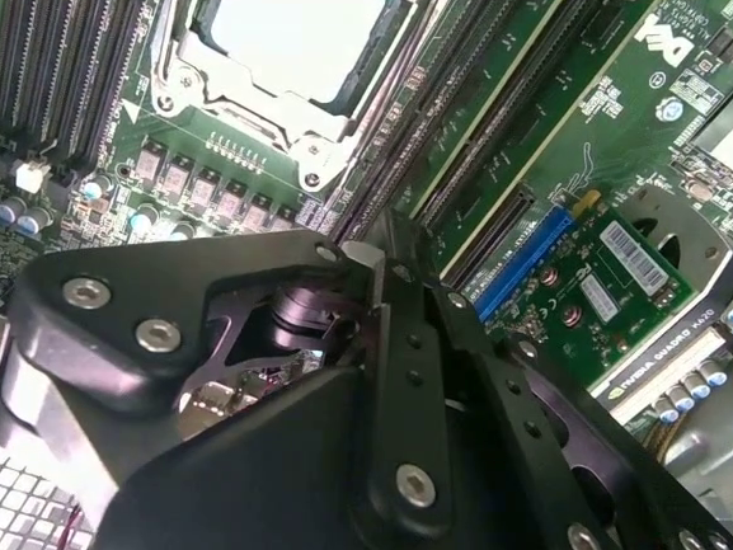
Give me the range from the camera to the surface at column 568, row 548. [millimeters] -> 66 millimeters
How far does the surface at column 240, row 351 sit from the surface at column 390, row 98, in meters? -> 0.101 meters
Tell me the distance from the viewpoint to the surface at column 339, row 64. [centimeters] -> 15.6 centimeters
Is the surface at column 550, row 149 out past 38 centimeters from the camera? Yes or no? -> No
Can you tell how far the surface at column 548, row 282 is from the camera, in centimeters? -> 17.6 centimeters
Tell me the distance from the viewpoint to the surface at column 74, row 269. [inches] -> 3.0 inches
